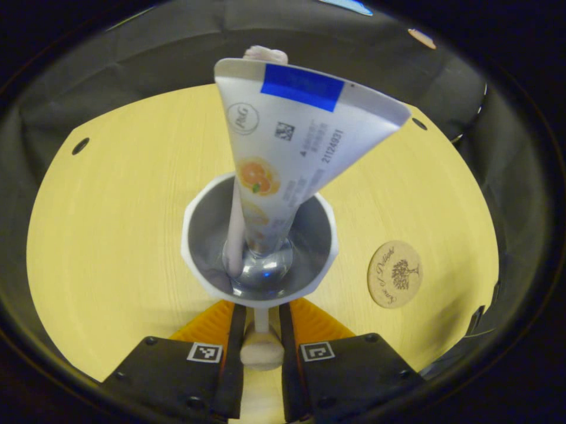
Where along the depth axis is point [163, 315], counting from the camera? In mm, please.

139 millimeters

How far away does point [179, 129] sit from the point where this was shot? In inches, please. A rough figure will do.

9 inches

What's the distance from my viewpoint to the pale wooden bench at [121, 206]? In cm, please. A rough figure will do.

17 centimeters

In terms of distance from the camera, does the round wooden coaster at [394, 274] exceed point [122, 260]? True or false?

true

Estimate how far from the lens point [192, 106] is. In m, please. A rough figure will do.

0.26 meters

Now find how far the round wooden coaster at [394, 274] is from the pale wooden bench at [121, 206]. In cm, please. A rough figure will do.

36 centimeters

